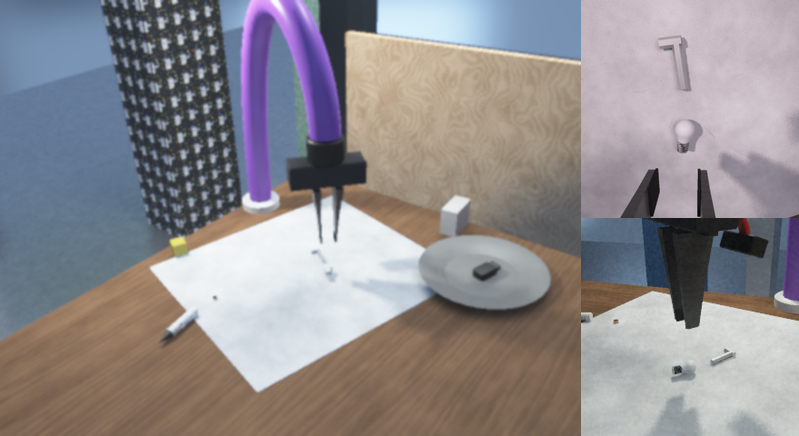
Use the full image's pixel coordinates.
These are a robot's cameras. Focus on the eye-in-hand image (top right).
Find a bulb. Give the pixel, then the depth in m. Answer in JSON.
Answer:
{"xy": [684, 134], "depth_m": 0.159}

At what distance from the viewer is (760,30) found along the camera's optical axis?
0.476 ft

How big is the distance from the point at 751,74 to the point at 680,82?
0.067 meters

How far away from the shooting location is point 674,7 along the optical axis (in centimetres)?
14.4

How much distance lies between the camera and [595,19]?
0.492 ft

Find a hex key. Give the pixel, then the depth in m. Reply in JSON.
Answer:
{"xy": [677, 58], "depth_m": 0.148}

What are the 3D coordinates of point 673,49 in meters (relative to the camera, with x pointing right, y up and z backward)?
(-0.015, 0.052, -0.149)

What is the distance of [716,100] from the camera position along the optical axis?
0.167 metres

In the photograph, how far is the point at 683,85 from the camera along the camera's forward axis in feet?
0.511

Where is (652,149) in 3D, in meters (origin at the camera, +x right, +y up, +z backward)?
(-0.041, -0.044, -0.188)

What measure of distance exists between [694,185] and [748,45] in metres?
0.164

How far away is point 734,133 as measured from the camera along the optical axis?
0.177m

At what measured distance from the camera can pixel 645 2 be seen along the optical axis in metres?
0.144

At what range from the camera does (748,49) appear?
0.493 ft
